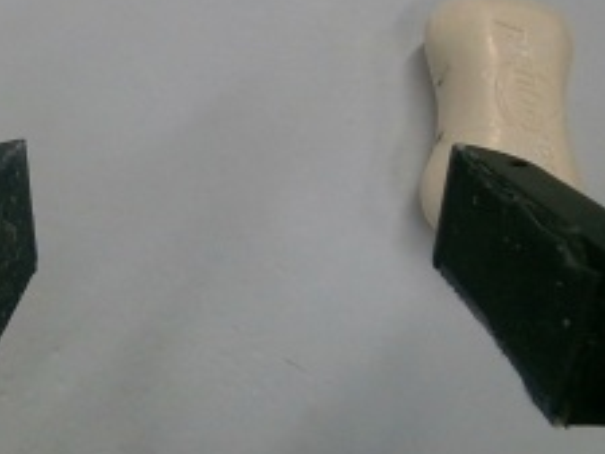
soap (x, y) = (501, 92)
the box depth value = not visible
